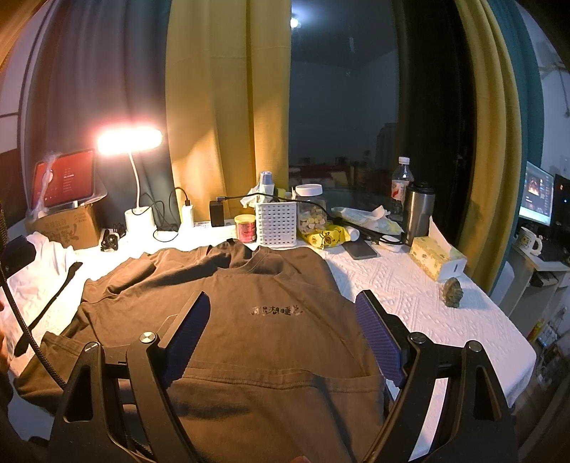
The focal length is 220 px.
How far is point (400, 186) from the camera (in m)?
0.539
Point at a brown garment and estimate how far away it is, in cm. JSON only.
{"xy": [281, 380], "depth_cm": 21.3}
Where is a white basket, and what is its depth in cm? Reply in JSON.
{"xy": [276, 219], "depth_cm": 50.6}
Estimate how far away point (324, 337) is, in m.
0.276
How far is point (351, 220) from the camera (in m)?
0.518
